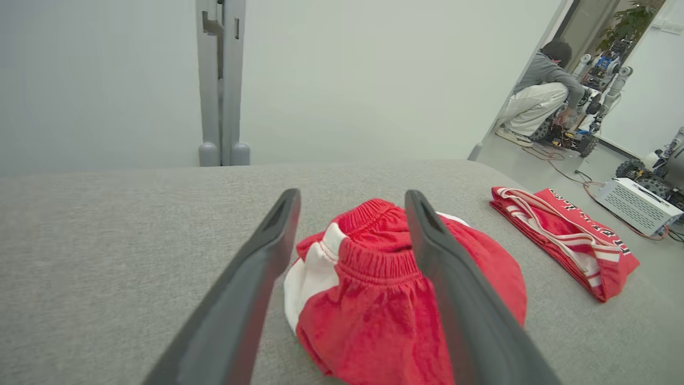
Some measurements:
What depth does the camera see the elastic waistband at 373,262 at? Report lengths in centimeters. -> 13.9 centimeters
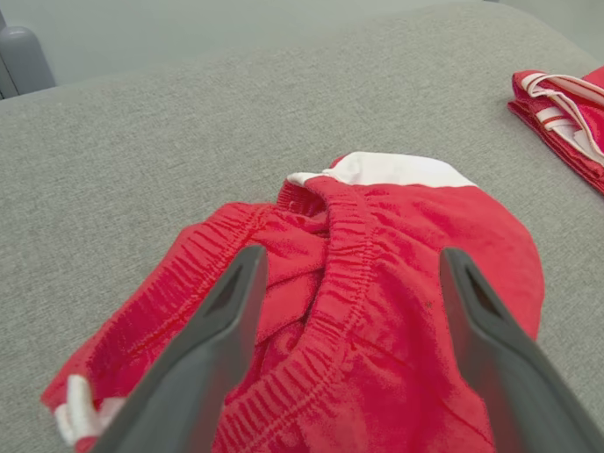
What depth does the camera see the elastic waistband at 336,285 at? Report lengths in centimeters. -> 15.1 centimeters
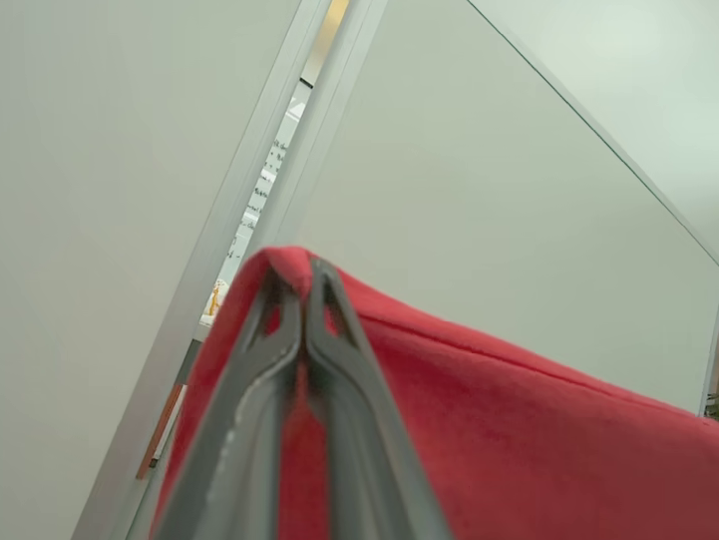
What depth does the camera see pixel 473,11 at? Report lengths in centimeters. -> 61.1 centimeters
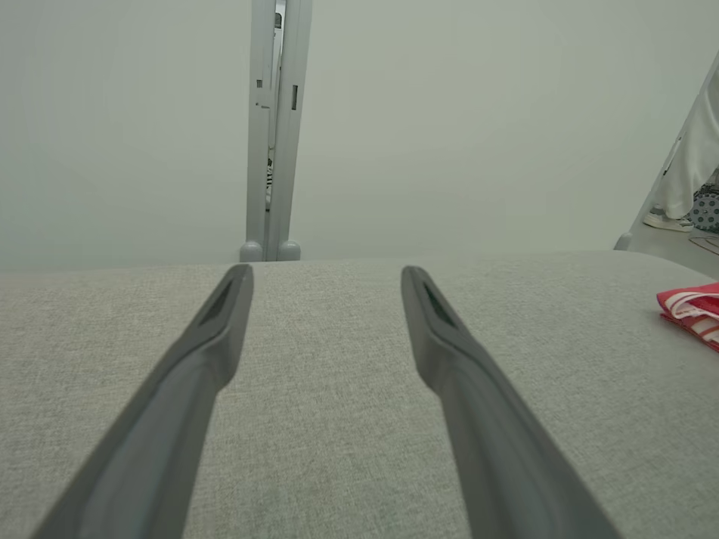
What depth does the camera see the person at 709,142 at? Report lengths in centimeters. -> 187.4 centimeters
